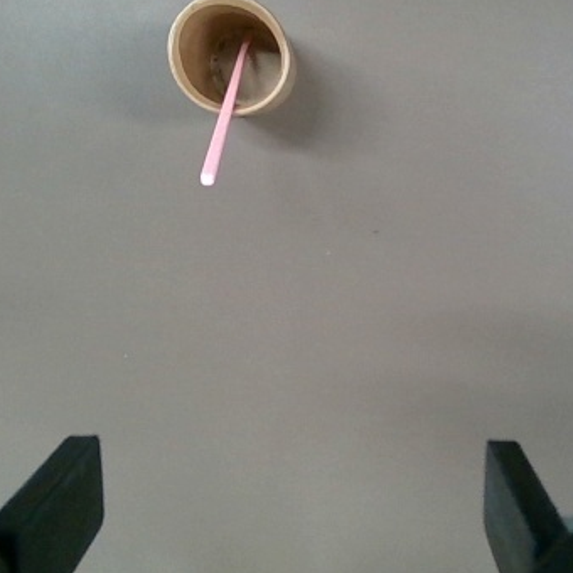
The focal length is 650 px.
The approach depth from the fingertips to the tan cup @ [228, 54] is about 0.40 m.
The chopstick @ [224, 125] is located 0.29 m from the end effector's fingertips.
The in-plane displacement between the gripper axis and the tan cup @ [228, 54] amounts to 0.08 m to the left and 0.15 m up.
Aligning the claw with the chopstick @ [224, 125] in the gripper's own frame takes 0.06 m to the left and 0.09 m up.
